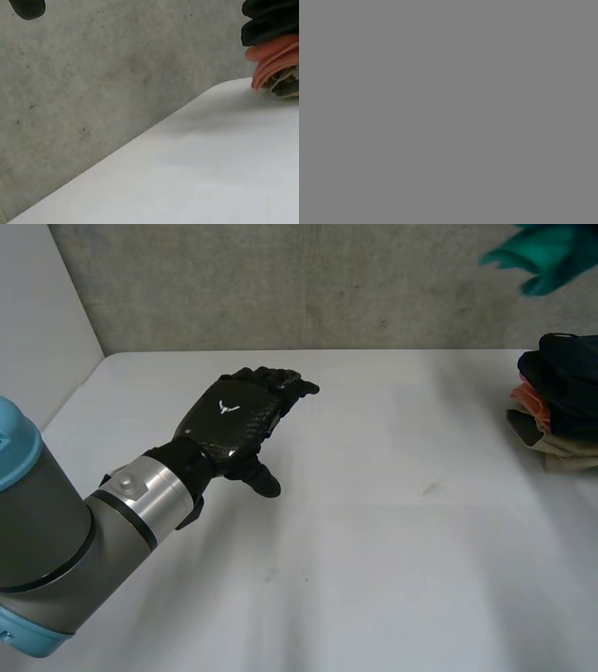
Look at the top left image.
> How much distance separates the camera from the spot at pixel [267, 28], in cm? Reply in plain English.
The spot at pixel [267, 28] lies at roughly 60.0 cm from the camera.
> How much distance separates the camera from the spot at pixel [272, 103], in cm? Reply in plain English.
The spot at pixel [272, 103] lies at roughly 66.7 cm from the camera.
> How much distance separates the camera from the spot at pixel [170, 175], in cm? Reply in plain English.
The spot at pixel [170, 175] lies at roughly 55.4 cm from the camera.
> How much distance separates the camera from the spot at pixel [266, 127], in cm? Reply in plain English.
The spot at pixel [266, 127] lies at roughly 57.0 cm from the camera.
> How much distance separates the camera from the spot at pixel [121, 108], in cm? Reply in plain English.
The spot at pixel [121, 108] lies at roughly 82.7 cm from the camera.
> How much distance separates the camera from the spot at pixel [275, 91], in cm? Reply in plain English.
The spot at pixel [275, 91] lies at roughly 65.1 cm from the camera.
> Can you measure the spot at pixel [266, 127] to the spot at pixel [170, 175], in cm? Reply in plain English.
The Euclidean distance from the spot at pixel [266, 127] to the spot at pixel [170, 175] measures 17.3 cm.
> What depth would a depth sensor at the camera report for the spot at pixel [168, 135], in cm? Reply in plain English.
From where the picture was taken, the spot at pixel [168, 135] is about 74.6 cm away.
